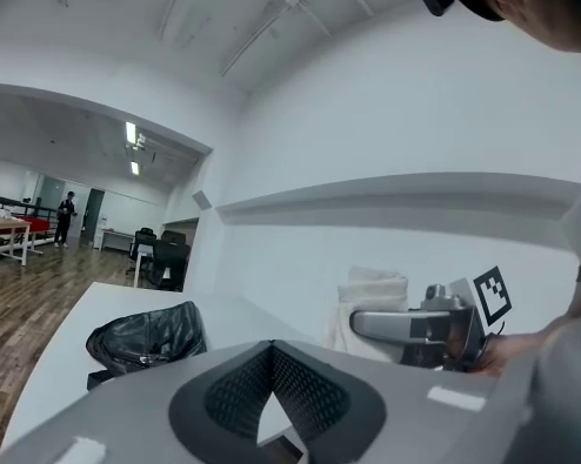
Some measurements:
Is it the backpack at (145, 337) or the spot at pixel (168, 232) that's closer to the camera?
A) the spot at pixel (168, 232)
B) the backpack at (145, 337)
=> B)
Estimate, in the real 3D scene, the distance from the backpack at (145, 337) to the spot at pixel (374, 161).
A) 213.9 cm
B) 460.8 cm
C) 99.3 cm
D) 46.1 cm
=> C)
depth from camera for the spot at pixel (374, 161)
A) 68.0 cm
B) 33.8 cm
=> A)
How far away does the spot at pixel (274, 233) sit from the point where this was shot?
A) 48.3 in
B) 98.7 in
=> A)
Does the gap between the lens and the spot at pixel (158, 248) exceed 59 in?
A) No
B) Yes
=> B)
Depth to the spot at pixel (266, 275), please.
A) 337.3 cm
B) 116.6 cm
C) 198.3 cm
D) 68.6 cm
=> B)
